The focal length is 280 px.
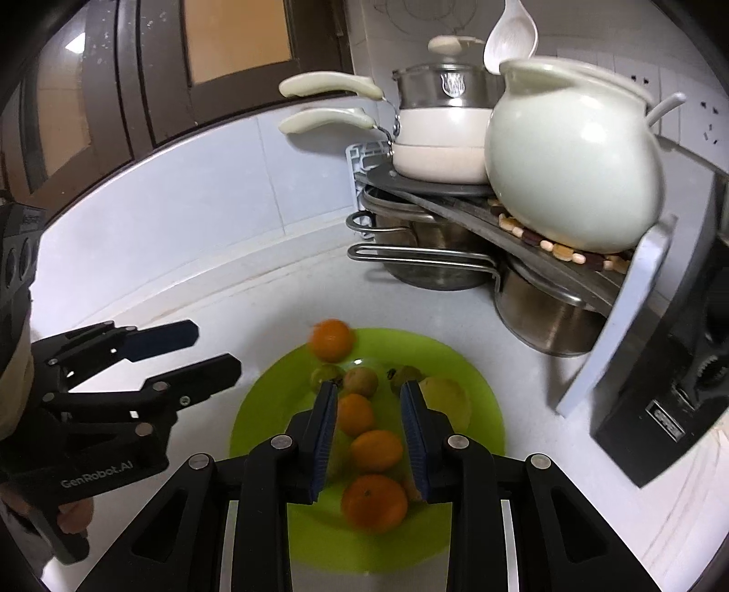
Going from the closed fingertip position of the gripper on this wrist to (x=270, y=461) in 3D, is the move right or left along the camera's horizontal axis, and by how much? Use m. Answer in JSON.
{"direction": "left", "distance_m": 0.029}

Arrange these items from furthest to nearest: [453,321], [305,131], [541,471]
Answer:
[305,131], [453,321], [541,471]

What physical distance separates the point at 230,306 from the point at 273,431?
235mm

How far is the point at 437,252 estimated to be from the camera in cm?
29.2

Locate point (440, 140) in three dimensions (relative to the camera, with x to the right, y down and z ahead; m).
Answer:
(0.074, -0.177, 0.242)

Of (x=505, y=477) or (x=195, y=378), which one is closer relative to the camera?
(x=505, y=477)

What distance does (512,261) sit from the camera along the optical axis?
0.241m

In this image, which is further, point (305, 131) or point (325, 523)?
point (305, 131)

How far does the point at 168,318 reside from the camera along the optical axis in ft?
1.245

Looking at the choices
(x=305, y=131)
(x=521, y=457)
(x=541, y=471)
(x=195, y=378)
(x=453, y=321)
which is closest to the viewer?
(x=541, y=471)

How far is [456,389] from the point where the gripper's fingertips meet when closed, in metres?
0.082

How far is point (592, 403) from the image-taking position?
7.70 inches

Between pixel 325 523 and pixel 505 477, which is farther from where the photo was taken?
pixel 325 523

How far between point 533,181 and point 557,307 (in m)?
0.126

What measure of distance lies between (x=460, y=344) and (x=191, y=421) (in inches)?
11.58

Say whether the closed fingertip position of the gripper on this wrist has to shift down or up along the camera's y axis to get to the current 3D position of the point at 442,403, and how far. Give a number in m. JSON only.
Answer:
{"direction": "down", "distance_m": 0.024}

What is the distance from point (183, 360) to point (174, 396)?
262mm

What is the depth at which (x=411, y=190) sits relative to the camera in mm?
274

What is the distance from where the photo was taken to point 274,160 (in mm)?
355

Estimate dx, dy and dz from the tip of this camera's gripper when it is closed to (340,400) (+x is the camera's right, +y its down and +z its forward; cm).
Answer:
(-2.3, 3.2, 8.3)

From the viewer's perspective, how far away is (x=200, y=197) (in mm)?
335

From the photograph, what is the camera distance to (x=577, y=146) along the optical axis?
0.105 meters

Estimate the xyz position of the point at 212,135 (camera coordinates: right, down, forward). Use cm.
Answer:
(-21.9, -25.0, 29.0)

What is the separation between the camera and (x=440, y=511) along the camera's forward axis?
0.492ft

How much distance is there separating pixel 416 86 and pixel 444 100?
39 millimetres

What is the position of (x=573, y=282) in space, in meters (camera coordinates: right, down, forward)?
(0.132, -0.020, 0.145)

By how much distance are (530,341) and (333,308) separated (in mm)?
232
